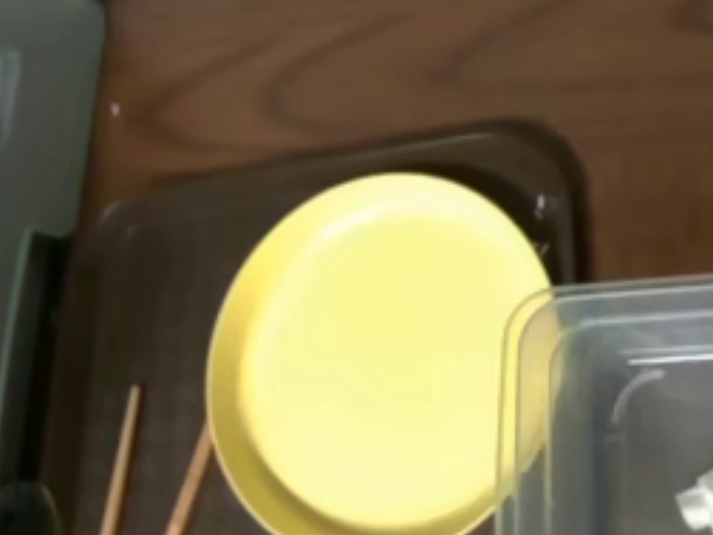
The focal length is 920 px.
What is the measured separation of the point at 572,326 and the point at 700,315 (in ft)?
0.161

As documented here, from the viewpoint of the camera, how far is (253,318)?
1.612ft

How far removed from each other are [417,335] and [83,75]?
0.295 m

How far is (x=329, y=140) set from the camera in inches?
20.38

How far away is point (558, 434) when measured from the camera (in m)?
0.337

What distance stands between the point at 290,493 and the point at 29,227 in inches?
8.94

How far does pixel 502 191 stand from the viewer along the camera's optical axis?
458mm

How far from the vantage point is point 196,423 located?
1.654 ft

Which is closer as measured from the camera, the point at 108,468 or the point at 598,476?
the point at 598,476

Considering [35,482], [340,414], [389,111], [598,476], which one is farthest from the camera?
[35,482]

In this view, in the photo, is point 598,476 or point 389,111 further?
point 389,111

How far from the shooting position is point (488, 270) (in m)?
0.441

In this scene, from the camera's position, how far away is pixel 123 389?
0.534 metres

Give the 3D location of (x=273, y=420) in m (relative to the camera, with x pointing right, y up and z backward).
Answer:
(-0.040, -0.077, -0.479)

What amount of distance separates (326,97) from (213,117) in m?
0.077

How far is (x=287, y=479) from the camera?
1.532 ft

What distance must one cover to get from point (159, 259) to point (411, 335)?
0.558 feet

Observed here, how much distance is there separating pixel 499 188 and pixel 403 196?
4.9 centimetres

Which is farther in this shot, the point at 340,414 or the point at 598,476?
the point at 340,414

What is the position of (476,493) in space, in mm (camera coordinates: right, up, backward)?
(55, -102, -415)

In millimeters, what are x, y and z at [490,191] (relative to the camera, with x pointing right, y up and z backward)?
(69, 39, -461)

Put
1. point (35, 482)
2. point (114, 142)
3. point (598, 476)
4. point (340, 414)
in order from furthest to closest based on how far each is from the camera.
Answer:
point (114, 142) > point (35, 482) > point (340, 414) > point (598, 476)

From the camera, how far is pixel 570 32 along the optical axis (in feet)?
1.521
